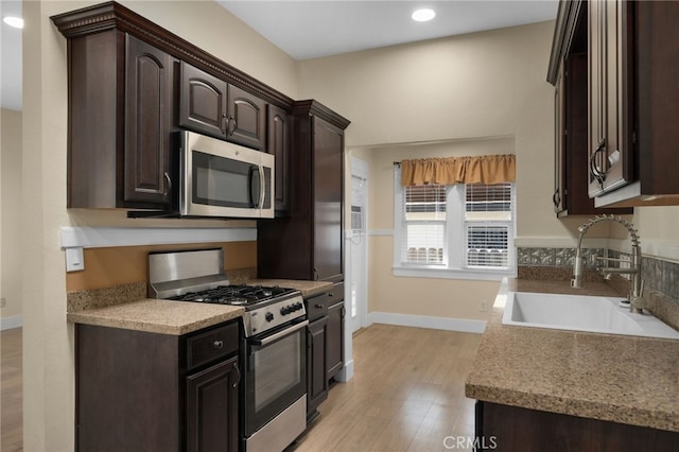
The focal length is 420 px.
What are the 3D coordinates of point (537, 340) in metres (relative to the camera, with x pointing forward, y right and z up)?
(1.38, 0.65, -0.38)

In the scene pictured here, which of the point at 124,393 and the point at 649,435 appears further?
the point at 124,393

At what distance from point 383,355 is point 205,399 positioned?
2788 mm

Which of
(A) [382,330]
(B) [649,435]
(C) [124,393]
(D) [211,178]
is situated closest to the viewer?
(B) [649,435]

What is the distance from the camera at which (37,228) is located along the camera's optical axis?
187 cm

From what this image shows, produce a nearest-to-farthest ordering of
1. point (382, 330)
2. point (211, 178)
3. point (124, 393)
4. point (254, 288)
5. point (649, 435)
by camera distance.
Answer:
1. point (649, 435)
2. point (124, 393)
3. point (211, 178)
4. point (254, 288)
5. point (382, 330)

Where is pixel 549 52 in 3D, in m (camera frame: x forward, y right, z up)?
(3.06, 1.53, 1.26)

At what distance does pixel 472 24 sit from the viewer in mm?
3164

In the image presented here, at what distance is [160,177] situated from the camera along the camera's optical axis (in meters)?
2.07

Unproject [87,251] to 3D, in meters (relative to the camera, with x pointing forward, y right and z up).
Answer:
(2.05, -1.23, -0.13)

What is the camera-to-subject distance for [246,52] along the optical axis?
3236mm

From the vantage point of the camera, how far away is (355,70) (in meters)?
3.65

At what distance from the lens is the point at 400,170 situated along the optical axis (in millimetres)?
5562

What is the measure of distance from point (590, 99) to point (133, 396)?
2.10 meters

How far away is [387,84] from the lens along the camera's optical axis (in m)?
3.54

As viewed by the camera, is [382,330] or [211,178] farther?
[382,330]

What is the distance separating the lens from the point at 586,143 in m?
2.22

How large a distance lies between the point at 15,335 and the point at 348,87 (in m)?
4.82

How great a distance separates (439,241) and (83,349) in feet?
14.2

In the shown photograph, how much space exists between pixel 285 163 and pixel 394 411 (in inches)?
78.5

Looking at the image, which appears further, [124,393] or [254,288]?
[254,288]

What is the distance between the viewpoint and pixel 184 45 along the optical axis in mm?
2174

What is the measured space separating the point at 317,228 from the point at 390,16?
1.64 metres
